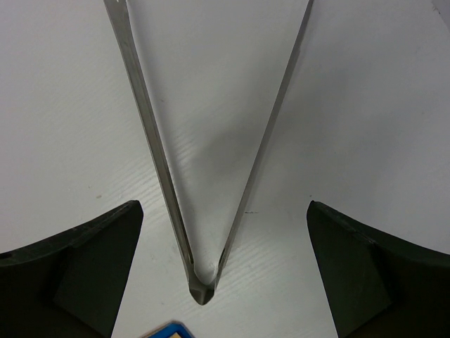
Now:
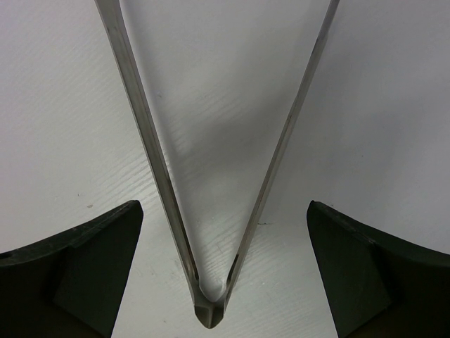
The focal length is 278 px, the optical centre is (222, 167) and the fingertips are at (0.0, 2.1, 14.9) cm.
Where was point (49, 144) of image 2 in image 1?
[65, 142]
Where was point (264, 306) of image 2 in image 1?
[251, 287]
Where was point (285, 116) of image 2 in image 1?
[268, 115]
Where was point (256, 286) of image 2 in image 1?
[244, 270]
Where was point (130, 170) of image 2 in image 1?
[135, 165]
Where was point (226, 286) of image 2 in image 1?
[218, 270]
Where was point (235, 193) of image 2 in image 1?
[226, 187]
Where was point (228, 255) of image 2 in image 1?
[219, 242]
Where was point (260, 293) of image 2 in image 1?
[248, 276]
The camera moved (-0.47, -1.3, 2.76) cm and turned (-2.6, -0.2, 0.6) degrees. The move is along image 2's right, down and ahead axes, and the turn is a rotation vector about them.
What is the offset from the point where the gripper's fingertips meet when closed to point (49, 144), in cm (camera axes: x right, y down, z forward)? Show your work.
Same point in image 1: (65, 142)
Lens distortion: small
With the camera's turn undone = (65, 142) rotated by (2.6, 0.2, -0.6) degrees = (65, 131)
Shift in x = 65 - 49 = 16 px
Pixels from centre = 65 - 222 = -157 px
Depth = (focal length * move right - pixels from centre * move ahead) / shift = (278 * (-0.47) - (-157) * 2.76) / 16 = (-130.66 - (-433.32)) / 16 = 302.66 / 16 = 18.9 cm
Right of the camera = (x - centre x) * depth / focal length = (49 - 222) * 18.9 / 278 = -11.8 cm
Down from the camera = (y - centre y) * depth / focal length = (144 - 167) * 18.9 / 278 = -1.6 cm
Offset = (right, down, depth) - fingertips = (-11.8, -1.6, 18.9) - (0.0, 2.1, 14.9) = (-11.8, -3.7, 4.0) cm
Between the fingers? no
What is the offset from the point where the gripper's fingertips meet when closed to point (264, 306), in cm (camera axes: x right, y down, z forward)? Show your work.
Same point in image 1: (251, 287)
Lens distortion: small
With the camera's turn undone = (251, 287) rotated by (2.6, 0.2, -0.6) degrees = (253, 272)
Shift in y = 272 - 306 = -34 px
Pixels from centre = 272 - 167 = 105 px
Depth = (focal length * move down - pixels from centre * move ahead) / shift = (278 * (-1.3) - 105 * 2.76) / (-34) = (-361.4 - 289.8) / (-34) = -651.2 / (-34) = 19.2 cm
Right of the camera = (x - centre x) * depth / focal length = (264 - 222) * 19.2 / 278 = 2.9 cm
Down from the camera = (y - centre y) * depth / focal length = (306 - 167) * 19.2 / 278 = 9.6 cm
Offset = (right, down, depth) - fingertips = (2.9, 9.6, 19.2) - (0.0, 2.1, 14.9) = (2.9, 7.5, 4.3) cm
Between the fingers? no
